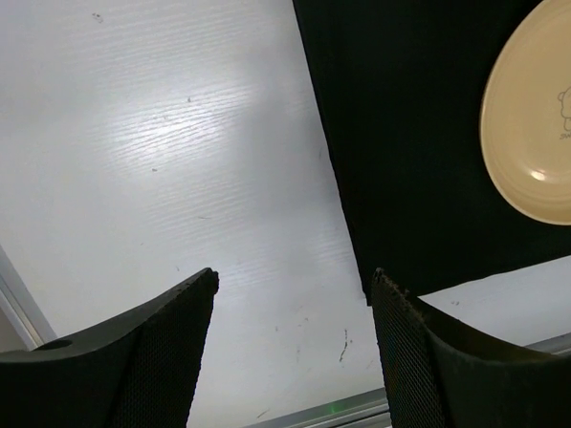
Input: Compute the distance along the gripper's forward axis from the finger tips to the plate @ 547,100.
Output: Approx. 20.7cm.
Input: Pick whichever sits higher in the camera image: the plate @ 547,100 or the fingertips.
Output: In the camera image, the plate @ 547,100 appears higher than the fingertips.
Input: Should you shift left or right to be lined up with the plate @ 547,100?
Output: I'd say right.
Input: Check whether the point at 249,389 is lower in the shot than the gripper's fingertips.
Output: Yes.
